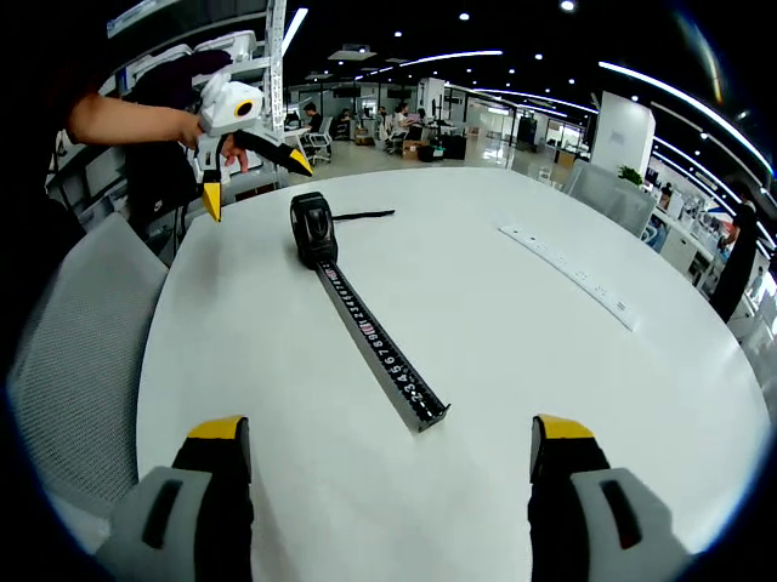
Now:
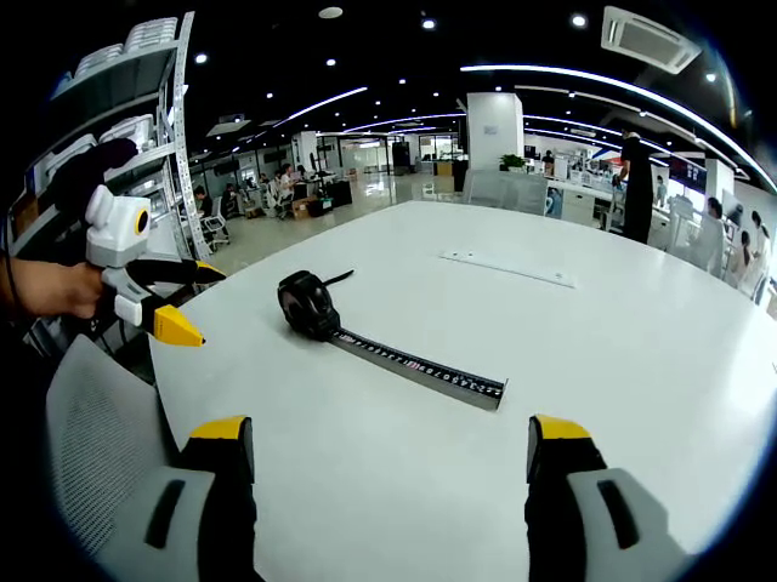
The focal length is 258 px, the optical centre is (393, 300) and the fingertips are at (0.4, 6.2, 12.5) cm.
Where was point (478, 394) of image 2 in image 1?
[407, 402]
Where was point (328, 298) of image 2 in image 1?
[327, 225]
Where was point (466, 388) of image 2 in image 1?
[399, 387]
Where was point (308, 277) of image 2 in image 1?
[317, 199]
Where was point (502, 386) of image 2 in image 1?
[441, 409]
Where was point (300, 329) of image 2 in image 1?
[299, 249]
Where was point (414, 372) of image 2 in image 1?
[363, 338]
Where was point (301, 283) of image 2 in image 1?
[305, 202]
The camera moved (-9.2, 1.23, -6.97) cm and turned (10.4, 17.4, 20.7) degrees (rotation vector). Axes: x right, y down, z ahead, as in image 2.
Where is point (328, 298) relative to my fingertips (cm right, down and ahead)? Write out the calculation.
Same point in image 1: (327, 225)
Lens distortion: small
Corrected for the turn = (327, 225) rotated by (-10.4, -17.4, -20.7) degrees = (221, 312)
Shift in x = 221 − 328 = -107 px
Pixels from centre = 221 − 393 = -172 px
Depth = (focal length × move right − pixels from centre × move ahead) ÷ shift = (258 × (-9.2) − (-172) × (-6.97)) ÷ (-107) = (-2373.6 − 1198.84) ÷ (-107) = -3572.44 ÷ (-107) = 33.4 cm
Right of the camera ≈ -8.7 cm
Down from the camera ≈ -0.2 cm
Offset = (right, down, depth) − fingertips = (-8.7, -0.2, 33.4) − (0.4, 6.2, 12.5) = (-9.1, -6.4, 20.9) cm
Would closing now pinch that exact spot? no
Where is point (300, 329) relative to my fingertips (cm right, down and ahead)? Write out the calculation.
Same point in image 1: (299, 249)
Lens distortion: small
Corrected for the turn = (299, 249) rotated by (-10.4, -17.4, -20.7) degrees = (192, 349)
Shift in x = 192 − 300 = -108 px
Pixels from centre = 192 − 393 = -201 px
Depth = (focal length × move right − pixels from centre × move ahead) ÷ shift = (258 × (-9.2) − (-201) × (-6.97)) ÷ (-108) = (-2373.6 − 1400.97) ÷ (-108) = -3774.57 ÷ (-108) = 34.9 cm
Right of the camera ≈ -13.3 cm
Down from the camera ≈ 4.1 cm
Offset = (right, down, depth) − fingertips = (-13.3, 4.1, 34.9) − (0.4, 6.2, 12.5) = (-13.7, -2.1, 22.4) cm
Would closing now pinch that exact spot? no
